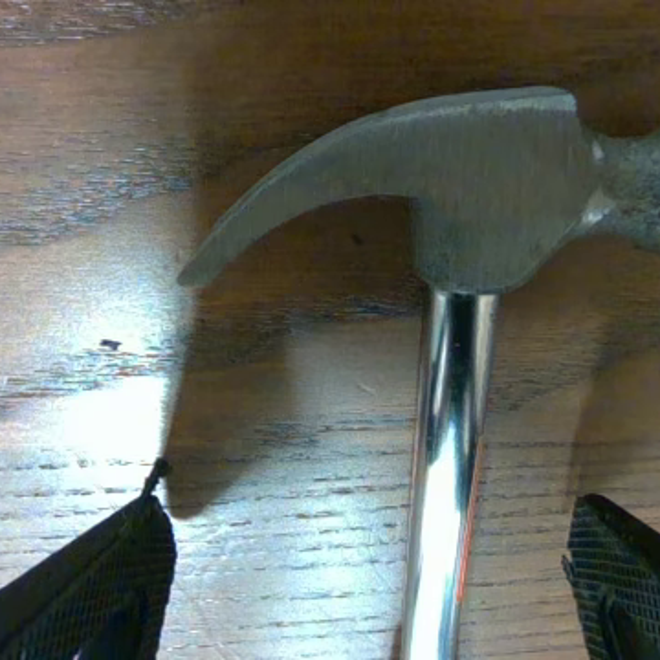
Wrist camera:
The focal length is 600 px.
(1) For the next grasp on the thin metal rod at pixel 459,329, shift left or shift right?
Solution: right
(2) the depth at the thin metal rod at pixel 459,329?
Solution: 8.0 cm
(3) How far above or below the gripper's pointing line is the thin metal rod at pixel 459,329 in the wrist camera image?
Solution: 3.8 cm up
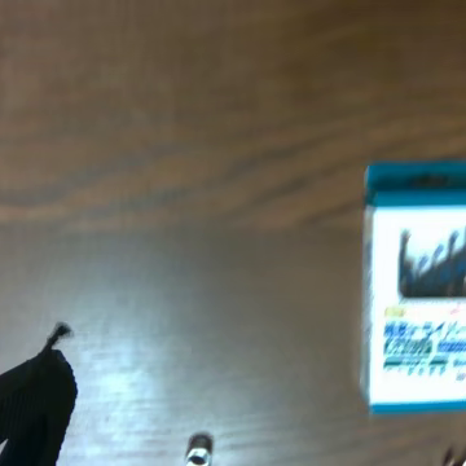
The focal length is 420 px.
(4) For the next grasp on the printed blue-and-white box at pixel 436,205, shift left or shift right?
Solution: right
(5) the depth at the printed blue-and-white box at pixel 436,205?
Solution: 23.2 cm
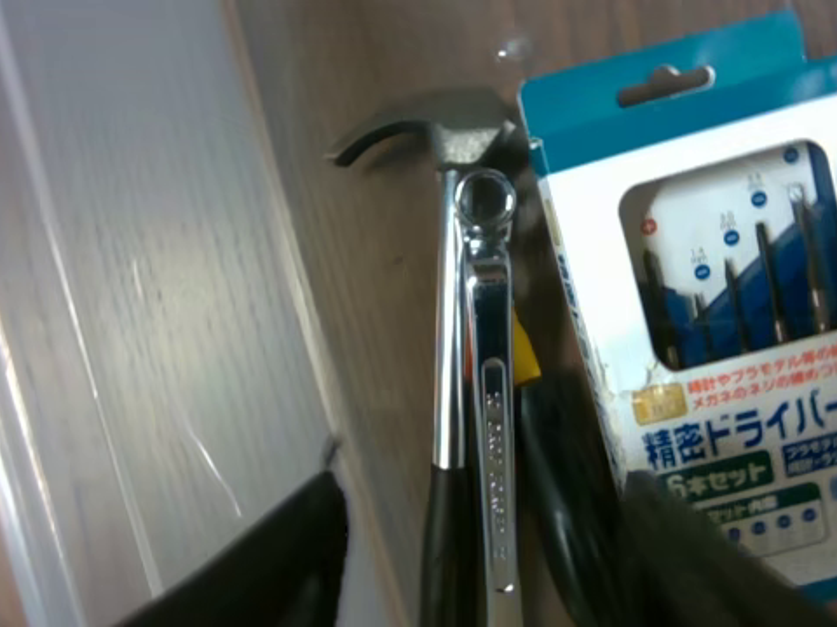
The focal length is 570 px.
(6) For the next grasp on the screwdriver at pixel 759,229, shift left or shift right?
Solution: right
(7) the depth at the screwdriver at pixel 759,229?
Solution: 13.6 cm
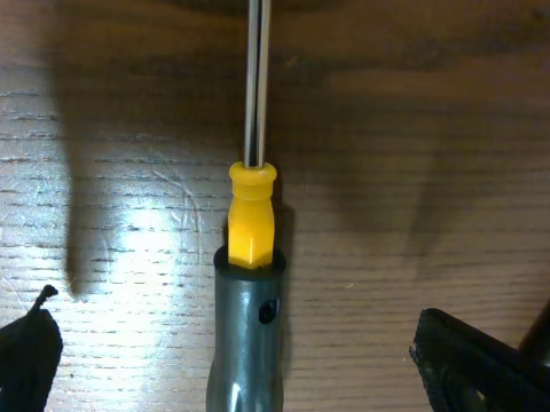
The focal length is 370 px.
(8) the depth at the screwdriver at pixel 245,379?
Solution: 9.9 cm
